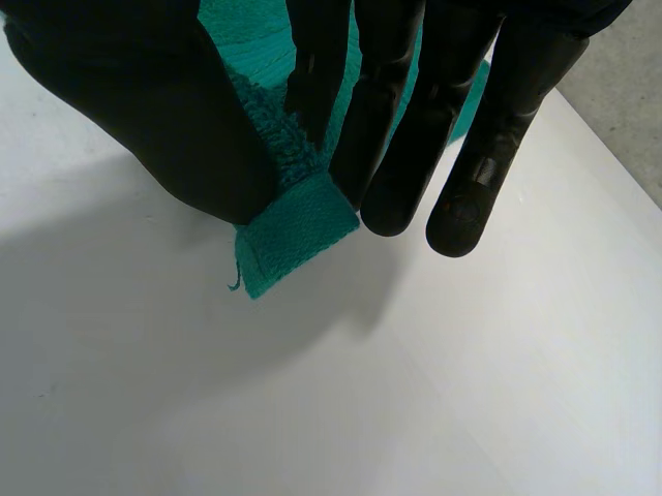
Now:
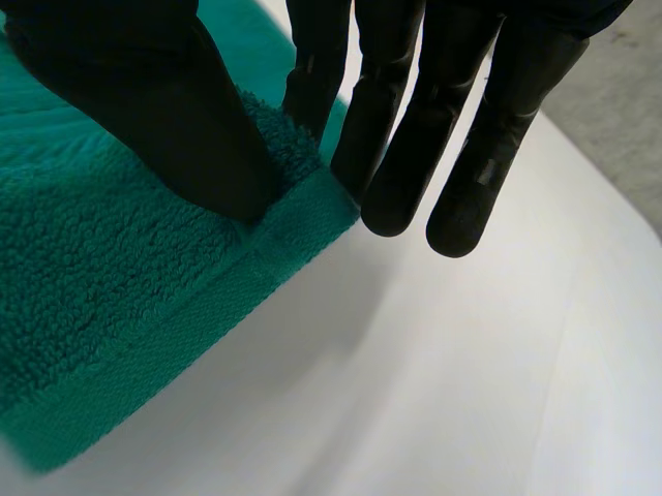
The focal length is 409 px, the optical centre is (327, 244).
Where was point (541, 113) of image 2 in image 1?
[610, 152]
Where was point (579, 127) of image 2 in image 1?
[648, 169]
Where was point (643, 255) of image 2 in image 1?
out of view
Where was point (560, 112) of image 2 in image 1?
[629, 153]
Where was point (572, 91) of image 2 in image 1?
[644, 134]
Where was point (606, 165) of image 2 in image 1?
out of view
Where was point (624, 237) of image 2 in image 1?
out of view
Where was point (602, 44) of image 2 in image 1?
out of view
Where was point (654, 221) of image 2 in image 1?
out of view
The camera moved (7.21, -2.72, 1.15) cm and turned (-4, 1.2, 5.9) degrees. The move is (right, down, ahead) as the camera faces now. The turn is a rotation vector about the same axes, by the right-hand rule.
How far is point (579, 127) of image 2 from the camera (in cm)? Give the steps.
Same point in image 1: (648, 169)
Lens distortion: small
Corrected for the turn = (648, 169) rotated by (4, -1.2, -5.9) degrees = (629, 108)
Shift in x = 629 - 579 = 50 px
Pixels from centre = 629 - 327 = 302 px
Depth = (focal length * move right - pixels from centre * move ahead) / shift = (409 * 7.21 - 302 * 1.15) / 50 = (2948.89 - 347.3) / 50 = 2601.59 / 50 = 52.0 cm
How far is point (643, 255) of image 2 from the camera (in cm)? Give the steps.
Same point in image 1: out of view, so can't triangulate
Depth by eye ≈ 45.4 cm
